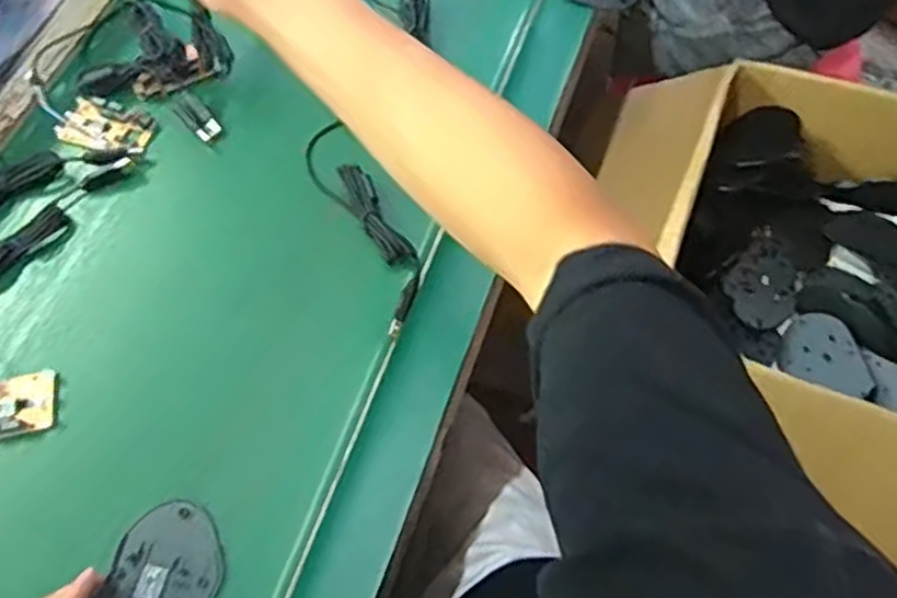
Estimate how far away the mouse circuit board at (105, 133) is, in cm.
68.0
